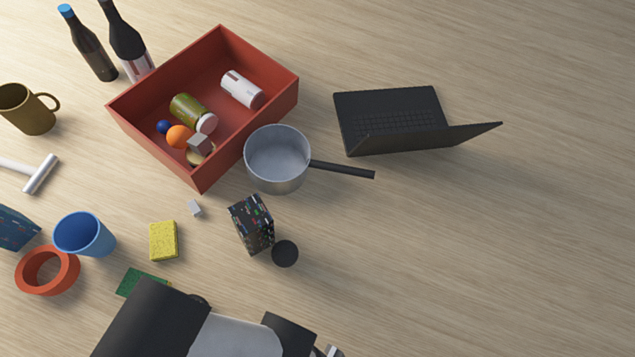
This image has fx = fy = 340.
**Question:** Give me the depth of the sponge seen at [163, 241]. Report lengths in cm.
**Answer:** Around 79.8 cm

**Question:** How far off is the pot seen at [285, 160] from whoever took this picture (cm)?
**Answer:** Around 94.6 cm

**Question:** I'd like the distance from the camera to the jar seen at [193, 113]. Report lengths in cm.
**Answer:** Around 90.0 cm

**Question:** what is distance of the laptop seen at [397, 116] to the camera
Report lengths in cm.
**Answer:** Around 104.1 cm

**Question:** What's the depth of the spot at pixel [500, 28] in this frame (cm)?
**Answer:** Around 128.3 cm

